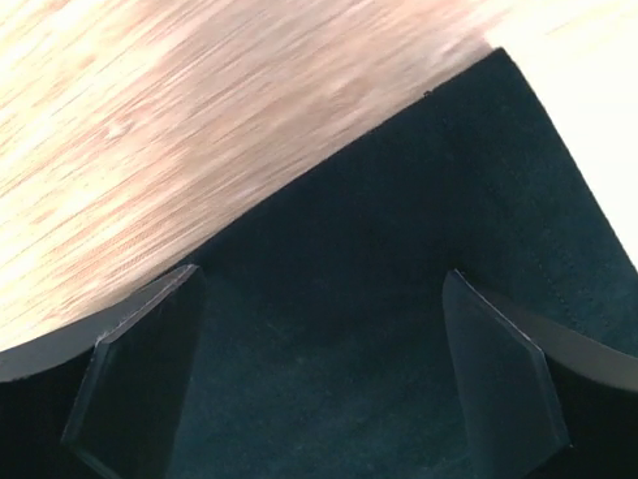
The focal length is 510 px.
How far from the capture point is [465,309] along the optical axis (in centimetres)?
12.7

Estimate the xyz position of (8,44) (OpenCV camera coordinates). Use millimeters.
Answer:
(-97, -61, 157)

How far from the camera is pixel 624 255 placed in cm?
14.3

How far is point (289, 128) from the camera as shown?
0.491 ft

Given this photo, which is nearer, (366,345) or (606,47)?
(606,47)

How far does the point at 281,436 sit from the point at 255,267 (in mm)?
64

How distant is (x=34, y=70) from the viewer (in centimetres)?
15.8

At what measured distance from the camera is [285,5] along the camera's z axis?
0.139 metres

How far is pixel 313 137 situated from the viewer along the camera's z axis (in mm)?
149

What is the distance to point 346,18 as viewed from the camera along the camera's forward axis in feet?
0.451

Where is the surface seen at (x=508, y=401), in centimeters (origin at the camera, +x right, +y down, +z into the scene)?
(3.6, 3.1, 9.7)

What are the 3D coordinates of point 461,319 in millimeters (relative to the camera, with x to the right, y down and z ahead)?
(36, 20, 130)

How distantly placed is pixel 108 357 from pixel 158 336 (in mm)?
24

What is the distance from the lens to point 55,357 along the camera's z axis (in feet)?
0.266

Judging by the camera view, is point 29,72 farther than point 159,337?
Yes

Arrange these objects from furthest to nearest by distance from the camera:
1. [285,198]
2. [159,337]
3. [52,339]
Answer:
[285,198] → [159,337] → [52,339]

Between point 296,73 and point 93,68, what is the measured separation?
0.208 feet

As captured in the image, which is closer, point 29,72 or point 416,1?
point 416,1

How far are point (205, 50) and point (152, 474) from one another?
0.366 ft

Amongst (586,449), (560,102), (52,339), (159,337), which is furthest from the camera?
(560,102)

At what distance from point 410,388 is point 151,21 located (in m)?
0.139

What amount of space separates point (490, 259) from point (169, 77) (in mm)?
110

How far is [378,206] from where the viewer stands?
0.493 ft
